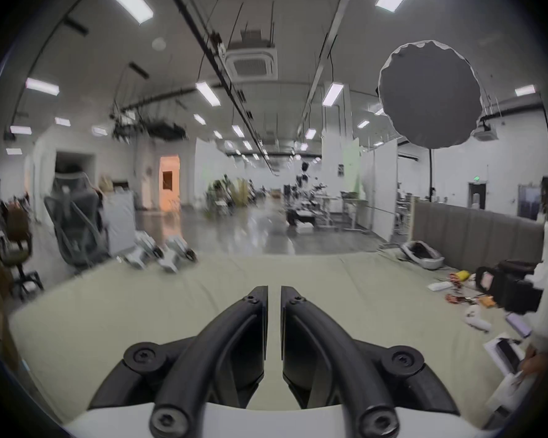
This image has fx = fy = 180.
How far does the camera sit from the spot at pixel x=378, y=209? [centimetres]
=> approx. 303.2 centimetres
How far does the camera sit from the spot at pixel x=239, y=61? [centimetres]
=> approx. 231.0 centimetres
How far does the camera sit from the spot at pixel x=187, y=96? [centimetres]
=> approx. 500.3 centimetres
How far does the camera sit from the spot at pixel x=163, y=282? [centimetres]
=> approx. 63.6 centimetres
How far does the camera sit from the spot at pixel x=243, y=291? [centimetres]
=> approx. 64.2 centimetres
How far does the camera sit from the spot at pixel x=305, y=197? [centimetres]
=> approx. 430.7 centimetres
